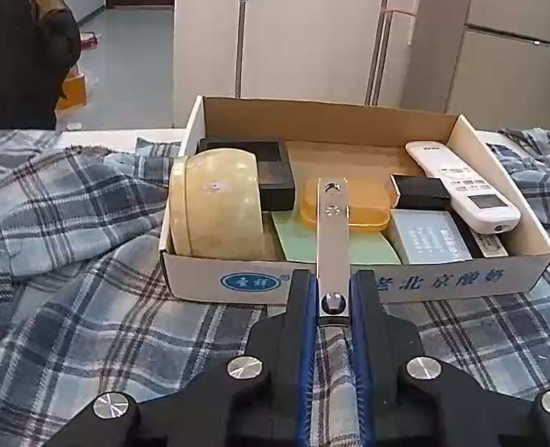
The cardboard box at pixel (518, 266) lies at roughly two hundred forty-one millimetres from the camera.
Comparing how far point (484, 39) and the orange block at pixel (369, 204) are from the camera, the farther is point (484, 39).
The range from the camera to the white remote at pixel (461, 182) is three hundred four millimetres.
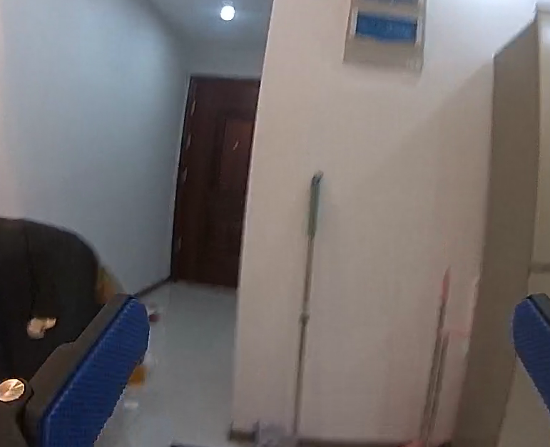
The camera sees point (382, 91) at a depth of one thousand six hundred thirteen millimetres.
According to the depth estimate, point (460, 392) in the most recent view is one thousand six hundred eleven millimetres from the camera.
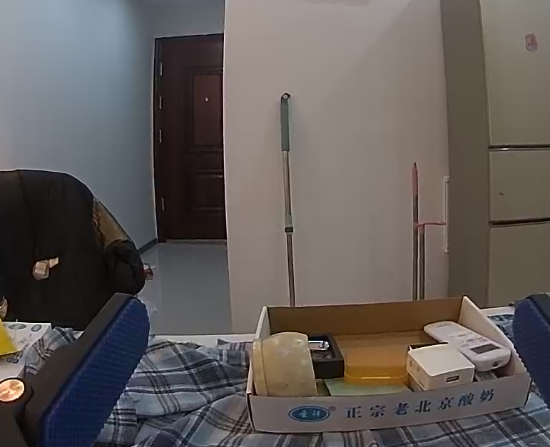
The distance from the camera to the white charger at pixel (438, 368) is three hundred thirty-five millimetres.
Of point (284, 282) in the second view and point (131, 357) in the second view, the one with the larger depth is point (284, 282) in the second view.
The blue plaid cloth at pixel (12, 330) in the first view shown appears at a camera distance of two hundred six millimetres.
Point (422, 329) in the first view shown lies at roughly two hundred forty millimetres from the camera.
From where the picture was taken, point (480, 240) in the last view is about one thousand three hundred eighty-four millimetres away.
